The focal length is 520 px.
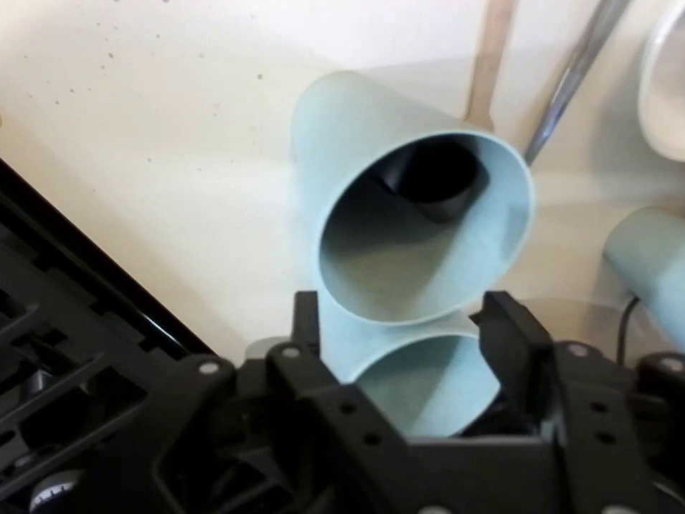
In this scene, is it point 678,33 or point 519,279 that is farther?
point 519,279

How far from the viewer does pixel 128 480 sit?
8.2 centimetres

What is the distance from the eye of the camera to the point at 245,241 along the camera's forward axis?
1.093 ft

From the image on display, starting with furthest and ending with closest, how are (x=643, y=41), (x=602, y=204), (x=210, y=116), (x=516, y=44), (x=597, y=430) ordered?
(x=602, y=204), (x=643, y=41), (x=516, y=44), (x=210, y=116), (x=597, y=430)

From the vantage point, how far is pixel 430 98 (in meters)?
0.311

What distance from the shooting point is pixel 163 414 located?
99 millimetres

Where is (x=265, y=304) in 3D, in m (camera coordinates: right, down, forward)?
(-0.055, 0.034, 0.369)

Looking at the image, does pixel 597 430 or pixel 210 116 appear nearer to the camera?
pixel 597 430

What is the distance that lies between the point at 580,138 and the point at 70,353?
37.3 cm

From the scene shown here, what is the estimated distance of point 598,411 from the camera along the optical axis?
98 millimetres

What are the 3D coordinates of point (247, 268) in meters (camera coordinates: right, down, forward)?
(-0.064, 0.008, 0.346)

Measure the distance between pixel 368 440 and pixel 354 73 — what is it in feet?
0.776

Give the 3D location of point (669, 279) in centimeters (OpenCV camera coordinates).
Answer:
(22.2, 1.5, 37.3)

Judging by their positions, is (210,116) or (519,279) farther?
(519,279)

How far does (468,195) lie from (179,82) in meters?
0.155

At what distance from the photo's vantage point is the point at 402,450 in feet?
0.278

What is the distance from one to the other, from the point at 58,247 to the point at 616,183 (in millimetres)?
380

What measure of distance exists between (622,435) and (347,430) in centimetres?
4.6

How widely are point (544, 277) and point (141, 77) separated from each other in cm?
33.6

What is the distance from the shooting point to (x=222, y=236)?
0.326m

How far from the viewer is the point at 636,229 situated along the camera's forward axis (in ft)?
1.346

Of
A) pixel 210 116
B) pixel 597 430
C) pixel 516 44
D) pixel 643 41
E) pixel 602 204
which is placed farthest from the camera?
pixel 602 204

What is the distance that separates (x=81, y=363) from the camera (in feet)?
1.043
